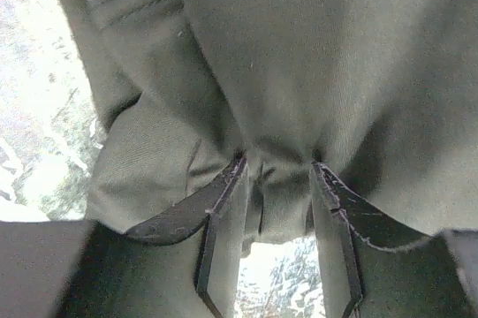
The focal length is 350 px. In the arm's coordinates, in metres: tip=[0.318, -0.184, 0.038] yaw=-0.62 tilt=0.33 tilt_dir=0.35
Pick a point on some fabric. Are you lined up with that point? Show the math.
Fabric: pixel (383, 45)
Where the gripper would land: (278, 165)
Error right in the picture ≈ 0.035 m
Error up in the picture ≈ 0.057 m
Picture right, in the arm's axes = (cos(yaw), sin(yaw)) = (cos(-0.62), sin(-0.62)) = (0.814, -0.581)
Picture up, in the arm's axes = (-sin(yaw), cos(yaw)) = (0.581, 0.814)
Move = error right × picture right + error up × picture up = 0.035 × (0.814, -0.581) + 0.057 × (0.581, 0.814) = (0.062, 0.026) m
Goal = tip + move = (0.318, -0.184) + (0.062, 0.026) = (0.380, -0.158) m
Length of the move = √(0.062² + 0.026²) = 0.067 m
Lined up (within 0.02 m)? 0.067 ≥ 0.02, so no
